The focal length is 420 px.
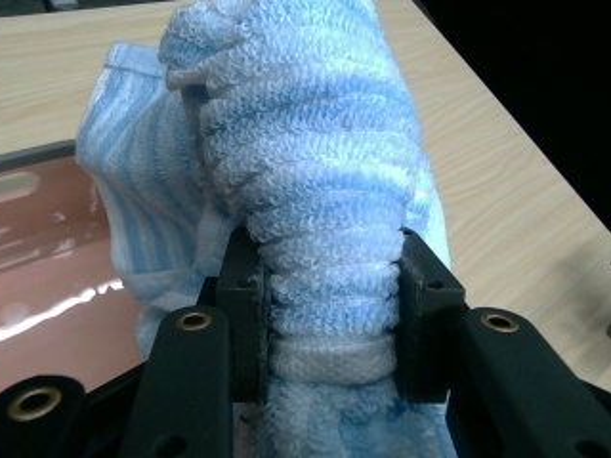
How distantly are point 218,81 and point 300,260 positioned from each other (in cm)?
4.1

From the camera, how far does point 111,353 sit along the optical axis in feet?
0.939

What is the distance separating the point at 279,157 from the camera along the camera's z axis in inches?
3.26

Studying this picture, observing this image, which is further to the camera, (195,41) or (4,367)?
(4,367)

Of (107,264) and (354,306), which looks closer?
(354,306)

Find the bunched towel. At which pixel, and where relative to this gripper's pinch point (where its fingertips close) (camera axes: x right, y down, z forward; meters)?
[310, 163], offset (-0.003, -0.021, -0.031)

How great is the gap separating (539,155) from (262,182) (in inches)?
23.45

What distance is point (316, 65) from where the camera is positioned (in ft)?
0.268

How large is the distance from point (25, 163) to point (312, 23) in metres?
0.228

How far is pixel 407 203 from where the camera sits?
0.306ft

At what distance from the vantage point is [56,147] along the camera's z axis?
0.803ft

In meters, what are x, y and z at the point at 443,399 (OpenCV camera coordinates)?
(0.027, 0.034, 0.083)

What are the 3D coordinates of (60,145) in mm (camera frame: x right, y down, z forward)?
(-151, -51, 246)

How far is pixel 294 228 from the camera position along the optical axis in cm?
8.4

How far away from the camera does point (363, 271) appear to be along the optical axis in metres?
0.084

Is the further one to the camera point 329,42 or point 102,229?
point 102,229

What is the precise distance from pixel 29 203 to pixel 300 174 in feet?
0.856

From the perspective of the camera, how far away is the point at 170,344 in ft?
0.215
